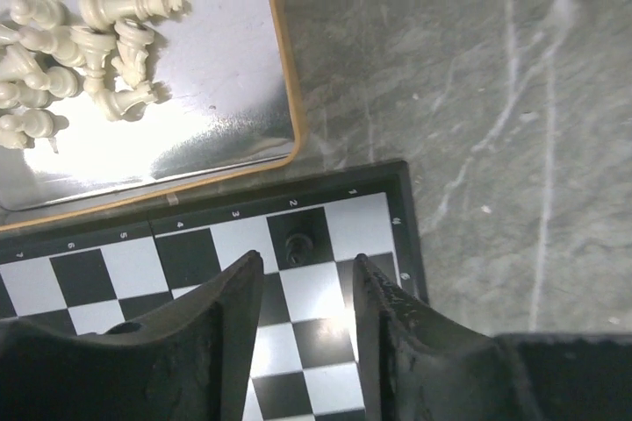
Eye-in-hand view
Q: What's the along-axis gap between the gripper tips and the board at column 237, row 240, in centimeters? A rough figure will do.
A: 4 cm
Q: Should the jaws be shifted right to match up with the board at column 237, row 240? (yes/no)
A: no
